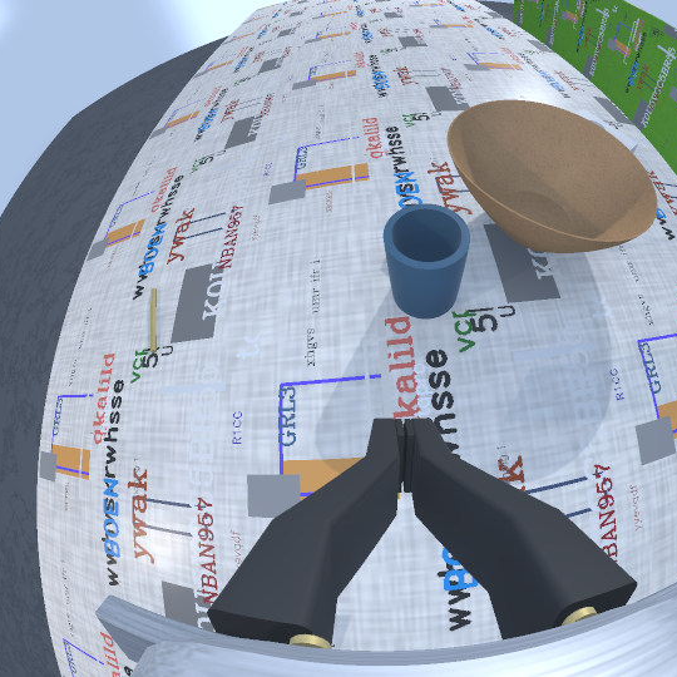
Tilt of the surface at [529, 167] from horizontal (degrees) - 53 degrees
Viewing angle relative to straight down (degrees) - 26 degrees
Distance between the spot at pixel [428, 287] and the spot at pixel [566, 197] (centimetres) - 16 cm
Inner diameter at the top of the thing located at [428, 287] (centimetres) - 3 cm
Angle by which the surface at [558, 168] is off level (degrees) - 54 degrees
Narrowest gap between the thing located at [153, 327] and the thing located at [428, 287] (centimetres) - 17 cm
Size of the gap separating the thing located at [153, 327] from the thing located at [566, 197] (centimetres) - 23 cm
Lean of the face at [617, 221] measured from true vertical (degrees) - 34 degrees
